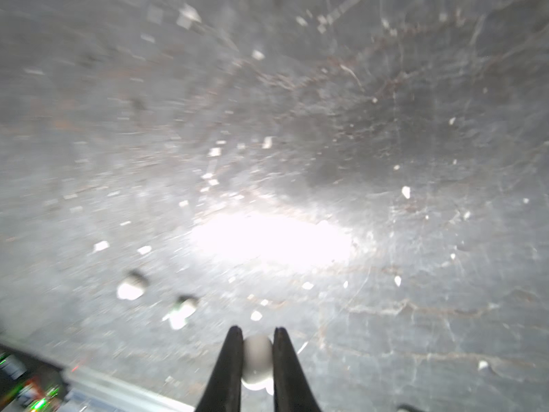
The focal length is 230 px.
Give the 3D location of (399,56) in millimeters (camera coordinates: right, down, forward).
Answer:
(61, -69, 118)

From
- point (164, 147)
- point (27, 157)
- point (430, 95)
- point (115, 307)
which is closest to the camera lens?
point (430, 95)

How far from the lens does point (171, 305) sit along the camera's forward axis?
0.708ft

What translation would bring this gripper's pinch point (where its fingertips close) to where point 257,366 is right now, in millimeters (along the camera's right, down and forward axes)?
(1, 3, -11)

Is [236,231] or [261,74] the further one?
[236,231]

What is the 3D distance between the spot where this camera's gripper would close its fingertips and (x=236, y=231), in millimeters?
87

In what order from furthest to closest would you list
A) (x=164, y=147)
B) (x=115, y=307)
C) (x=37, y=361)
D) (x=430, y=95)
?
(x=37, y=361) → (x=115, y=307) → (x=164, y=147) → (x=430, y=95)

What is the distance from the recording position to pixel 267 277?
180 mm

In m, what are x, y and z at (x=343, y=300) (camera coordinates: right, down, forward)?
(0.050, 0.065, 0.171)

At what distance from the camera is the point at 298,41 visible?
124 millimetres

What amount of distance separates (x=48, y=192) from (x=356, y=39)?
0.277m

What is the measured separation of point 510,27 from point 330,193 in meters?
0.101

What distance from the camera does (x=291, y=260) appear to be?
0.557ft

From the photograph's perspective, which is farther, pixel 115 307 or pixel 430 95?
pixel 115 307

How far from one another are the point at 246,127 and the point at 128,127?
0.092 m

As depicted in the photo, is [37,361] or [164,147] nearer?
[164,147]

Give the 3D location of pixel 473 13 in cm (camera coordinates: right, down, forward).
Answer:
(8.7, -7.9, 10.9)

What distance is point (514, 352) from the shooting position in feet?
0.515

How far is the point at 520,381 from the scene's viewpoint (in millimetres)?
163

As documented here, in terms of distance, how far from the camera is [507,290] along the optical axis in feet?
0.476

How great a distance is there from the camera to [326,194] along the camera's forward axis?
14.9 centimetres

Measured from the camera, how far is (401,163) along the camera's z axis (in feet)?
0.440

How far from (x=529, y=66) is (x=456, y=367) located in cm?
17.4

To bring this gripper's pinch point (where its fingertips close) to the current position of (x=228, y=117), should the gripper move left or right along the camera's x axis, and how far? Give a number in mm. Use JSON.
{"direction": "left", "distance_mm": 22}

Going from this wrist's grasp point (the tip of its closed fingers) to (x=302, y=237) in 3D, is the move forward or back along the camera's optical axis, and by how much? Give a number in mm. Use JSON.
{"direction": "forward", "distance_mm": 68}

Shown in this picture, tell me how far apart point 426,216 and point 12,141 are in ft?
1.101

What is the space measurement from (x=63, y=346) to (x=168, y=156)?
1.073 feet
